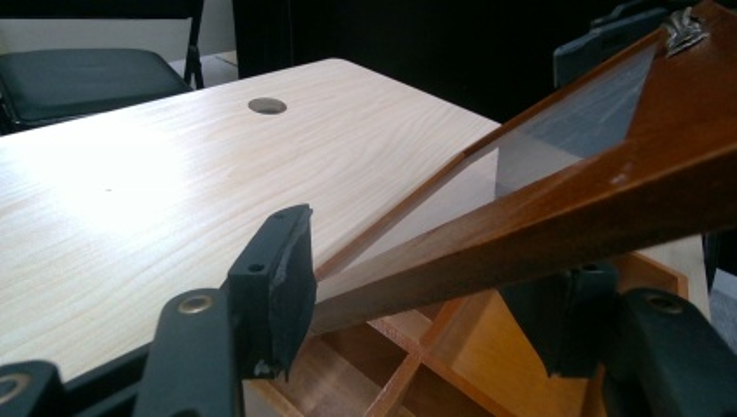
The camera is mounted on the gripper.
Prompt: Point (273, 47) closer than 70 centimetres to the lens?
Response: Nope

Prompt: the depth at point (153, 301)?
Response: 24.5 centimetres

Prompt: depth from camera for point (484, 32)
Response: 100.5 centimetres

Prompt: Give the depth of point (470, 47) relative to the camera.
Response: 104.5 centimetres

Prompt: distance camera point (272, 65)
Response: 151.0 centimetres

